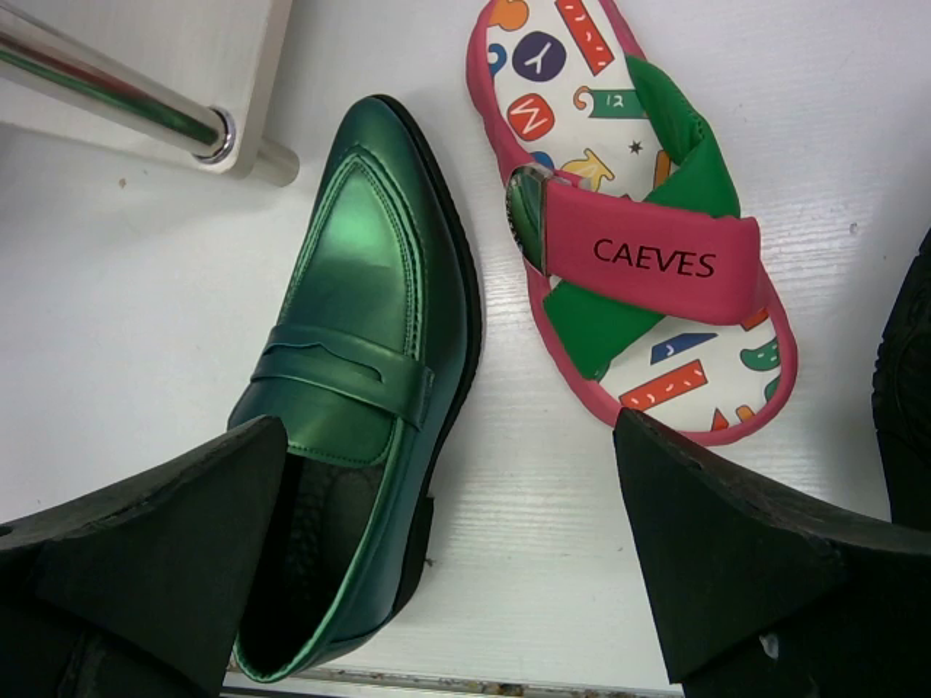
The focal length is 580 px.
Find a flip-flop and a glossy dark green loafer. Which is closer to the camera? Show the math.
Flip-flop: pixel (661, 316), depth ≈ 24.3 cm
Glossy dark green loafer: pixel (367, 367), depth ≈ 27.9 cm
Compare the depths: 24.3 < 27.9
Answer: flip-flop
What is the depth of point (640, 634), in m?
0.31
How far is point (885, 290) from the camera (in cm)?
27.7
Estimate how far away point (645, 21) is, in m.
0.30
